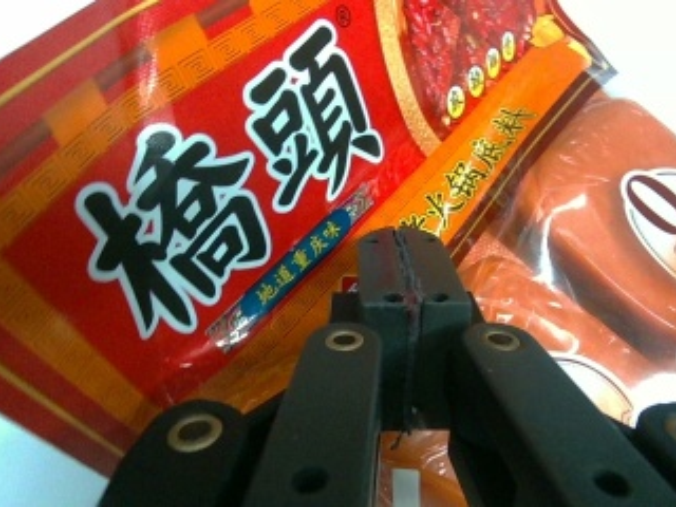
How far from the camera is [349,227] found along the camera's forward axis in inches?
4.39

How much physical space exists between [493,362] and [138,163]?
2.63 inches

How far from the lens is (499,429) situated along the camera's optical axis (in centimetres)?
5.8

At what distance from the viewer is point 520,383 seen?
0.201ft

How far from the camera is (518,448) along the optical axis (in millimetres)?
53

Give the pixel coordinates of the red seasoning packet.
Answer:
[222,199]

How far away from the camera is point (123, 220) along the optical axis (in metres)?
0.08

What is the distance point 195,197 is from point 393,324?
4.3 cm

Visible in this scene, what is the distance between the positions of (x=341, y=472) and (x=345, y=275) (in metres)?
0.07

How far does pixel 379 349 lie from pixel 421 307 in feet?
0.04

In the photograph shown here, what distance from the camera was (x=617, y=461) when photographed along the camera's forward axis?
47 millimetres

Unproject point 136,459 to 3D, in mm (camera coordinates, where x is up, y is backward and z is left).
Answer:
(-24, -55, 24)

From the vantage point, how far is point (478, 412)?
6.5 centimetres

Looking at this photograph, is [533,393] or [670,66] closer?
[533,393]

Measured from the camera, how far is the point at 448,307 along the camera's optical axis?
78 mm

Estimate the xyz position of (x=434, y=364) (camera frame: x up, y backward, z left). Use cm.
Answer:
(-1.9, -8.0, -1.7)

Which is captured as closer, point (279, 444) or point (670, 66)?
point (279, 444)
